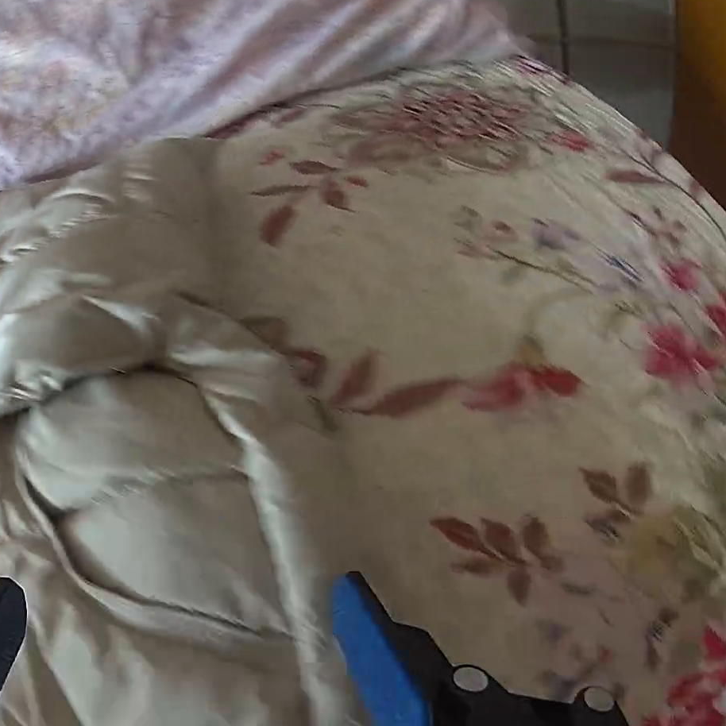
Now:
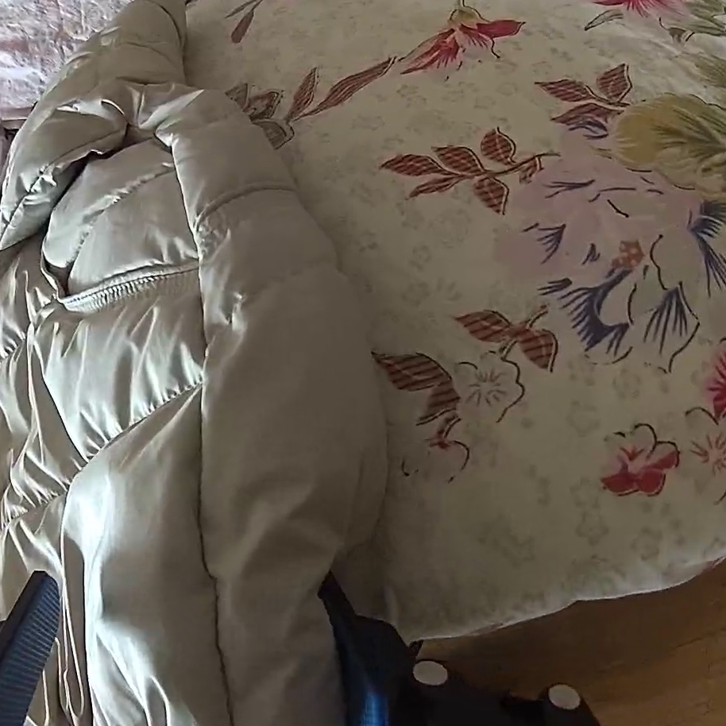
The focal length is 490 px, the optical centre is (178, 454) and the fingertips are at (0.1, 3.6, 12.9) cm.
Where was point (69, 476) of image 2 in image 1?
out of view
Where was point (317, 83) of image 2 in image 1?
[374, 373]
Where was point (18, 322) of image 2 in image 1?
out of view
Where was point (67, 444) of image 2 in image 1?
out of view
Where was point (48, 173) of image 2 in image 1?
[54, 377]
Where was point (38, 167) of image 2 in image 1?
[43, 365]
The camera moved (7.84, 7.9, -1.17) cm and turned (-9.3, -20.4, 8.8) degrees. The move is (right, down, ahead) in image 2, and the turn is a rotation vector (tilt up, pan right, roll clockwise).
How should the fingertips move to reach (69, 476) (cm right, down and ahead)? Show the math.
Same point in image 1: out of view, so can't triangulate
Depth by eye: about 18.6 cm
Right of the camera = (x - centre x) * depth / focal length = (69 - 178) * 18.6 / 490 = -4.1 cm
Down from the camera = (y - centre y) * depth / focal length = (476 - 454) * 18.6 / 490 = 0.8 cm
Offset = (right, down, depth) - fingertips = (-4.1, 0.8, 18.6) - (0.1, 3.6, 12.9) = (-4.2, -2.8, 5.7) cm
Would closing now pinch that exact spot? no
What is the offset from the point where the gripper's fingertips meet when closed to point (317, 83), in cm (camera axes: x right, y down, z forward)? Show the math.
Same point in image 1: (374, 373)
Lens distortion: too large to triangulate
Depth by eye: about 16.1 cm
Right of the camera: about 6.0 cm
Down from the camera: about -16.0 cm
Offset = (right, down, depth) - fingertips = (6.0, -16.0, 16.1) - (0.1, 3.6, 12.9) = (5.9, -19.6, 3.2) cm
Would closing now pinch that exact spot? no
